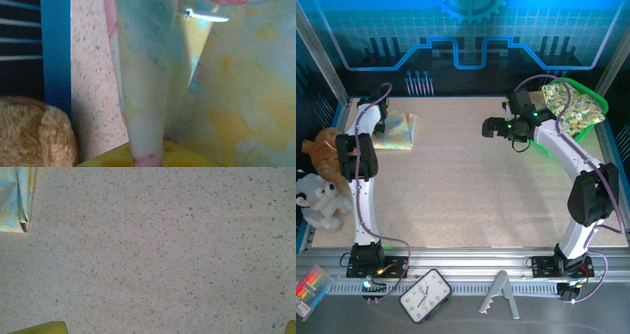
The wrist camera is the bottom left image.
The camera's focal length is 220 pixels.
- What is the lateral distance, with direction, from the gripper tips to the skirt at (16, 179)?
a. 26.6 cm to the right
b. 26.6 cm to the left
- b
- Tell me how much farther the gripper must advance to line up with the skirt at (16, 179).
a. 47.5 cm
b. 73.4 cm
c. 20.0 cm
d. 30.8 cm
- d
